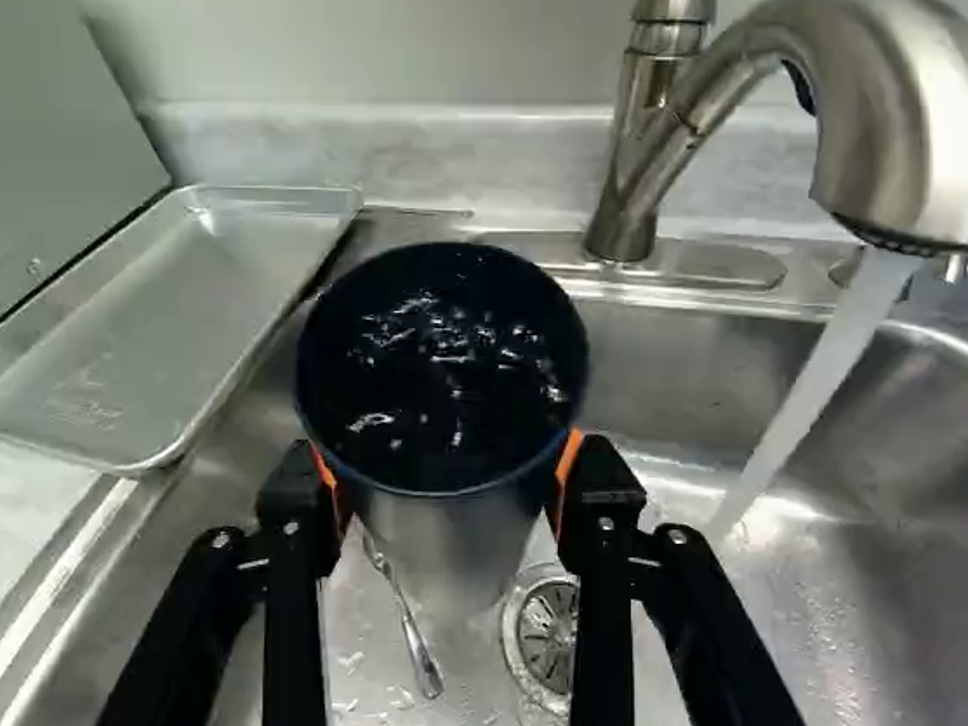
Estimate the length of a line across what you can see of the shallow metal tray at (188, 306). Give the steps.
True span ≈ 32.6 cm
Opposite edges: (24, 443), (331, 188)
Span in the image = √((331 − 24)² + (443 − 188)²) = 399 px
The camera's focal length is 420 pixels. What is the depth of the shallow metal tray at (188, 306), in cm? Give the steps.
Depth = focal length × true span / span in the image = 420 × 32.6 / 399 = 34.3 cm
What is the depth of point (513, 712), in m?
0.332
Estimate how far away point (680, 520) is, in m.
0.411
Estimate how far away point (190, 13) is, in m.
0.393
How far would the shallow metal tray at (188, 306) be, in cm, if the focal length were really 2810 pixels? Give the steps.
Depth = focal length × true span / span in the image = 2810 × 32.6 / 399 = 229.6 cm
